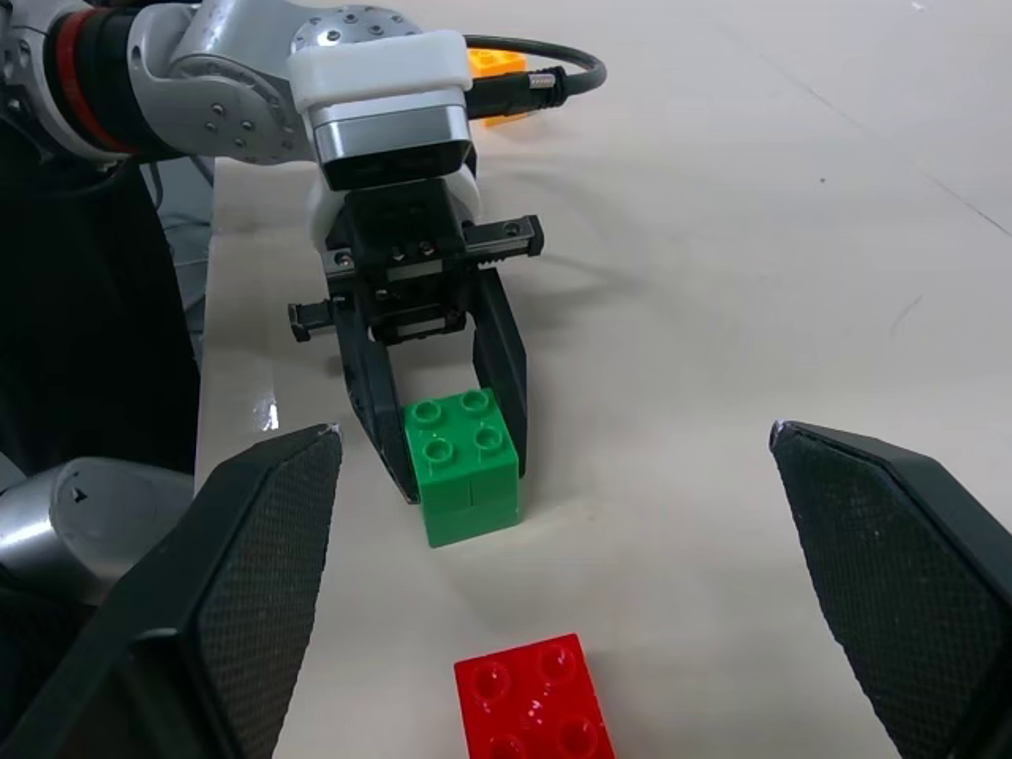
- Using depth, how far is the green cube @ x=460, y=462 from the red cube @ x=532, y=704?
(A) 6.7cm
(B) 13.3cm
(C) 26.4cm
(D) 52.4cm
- A
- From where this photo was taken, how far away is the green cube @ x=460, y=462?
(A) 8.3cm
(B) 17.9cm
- B
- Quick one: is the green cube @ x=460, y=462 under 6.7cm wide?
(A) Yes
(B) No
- A
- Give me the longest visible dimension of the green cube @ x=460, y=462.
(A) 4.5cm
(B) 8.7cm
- A
